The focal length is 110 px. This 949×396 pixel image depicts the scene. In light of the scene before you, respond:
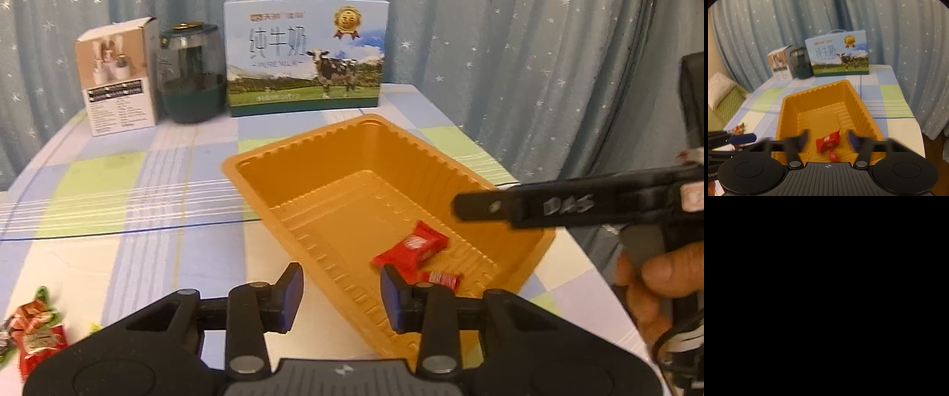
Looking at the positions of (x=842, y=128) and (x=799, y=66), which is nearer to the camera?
(x=842, y=128)

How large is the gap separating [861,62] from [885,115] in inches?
10.86

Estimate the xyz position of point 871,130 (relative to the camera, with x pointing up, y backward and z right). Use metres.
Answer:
(-0.049, -0.203, 0.083)

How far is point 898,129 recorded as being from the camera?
0.813ft

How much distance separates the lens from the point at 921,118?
0.829 meters

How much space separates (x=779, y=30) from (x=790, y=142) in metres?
0.854

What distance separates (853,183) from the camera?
42mm

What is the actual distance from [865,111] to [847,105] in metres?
0.108

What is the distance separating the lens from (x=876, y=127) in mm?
198

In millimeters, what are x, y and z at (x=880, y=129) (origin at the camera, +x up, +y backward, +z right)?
(-65, -263, 136)

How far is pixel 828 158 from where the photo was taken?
23.6cm

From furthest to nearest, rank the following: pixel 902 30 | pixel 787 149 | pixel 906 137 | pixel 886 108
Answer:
pixel 902 30 → pixel 886 108 → pixel 906 137 → pixel 787 149

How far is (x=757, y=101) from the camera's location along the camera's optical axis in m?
0.520

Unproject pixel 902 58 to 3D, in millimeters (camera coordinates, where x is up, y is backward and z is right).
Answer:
(285, -544, 465)

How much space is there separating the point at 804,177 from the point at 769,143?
0.049 metres

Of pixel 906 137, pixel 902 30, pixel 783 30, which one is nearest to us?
pixel 906 137

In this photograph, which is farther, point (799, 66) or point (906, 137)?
point (799, 66)

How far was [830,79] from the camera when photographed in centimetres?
52.6

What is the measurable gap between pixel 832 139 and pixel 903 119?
0.673 feet

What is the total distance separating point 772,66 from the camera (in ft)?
1.939

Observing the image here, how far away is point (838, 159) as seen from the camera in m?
0.224

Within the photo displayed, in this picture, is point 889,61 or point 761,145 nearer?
point 761,145

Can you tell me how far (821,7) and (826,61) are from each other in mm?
329
